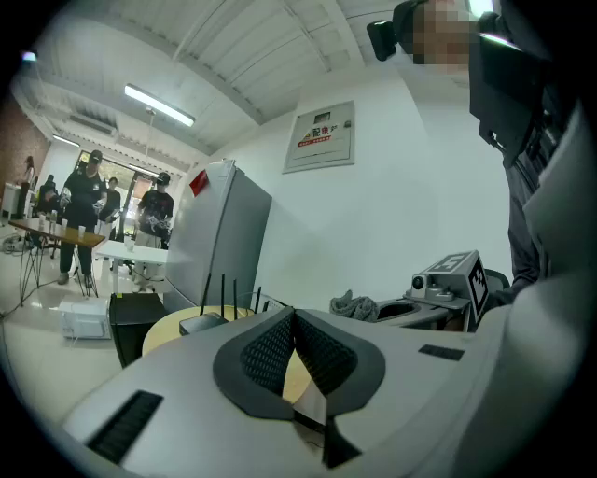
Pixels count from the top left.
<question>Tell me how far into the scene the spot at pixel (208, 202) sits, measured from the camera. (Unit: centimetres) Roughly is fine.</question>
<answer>Somewhere near 72 cm.</answer>
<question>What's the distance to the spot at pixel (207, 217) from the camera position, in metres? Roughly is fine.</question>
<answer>About 0.70 m from the camera.</answer>
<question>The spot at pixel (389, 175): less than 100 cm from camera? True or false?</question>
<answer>True</answer>
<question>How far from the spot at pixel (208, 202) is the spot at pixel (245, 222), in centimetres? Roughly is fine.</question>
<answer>27 cm</answer>
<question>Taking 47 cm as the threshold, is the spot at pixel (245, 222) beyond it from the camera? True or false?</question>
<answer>True</answer>
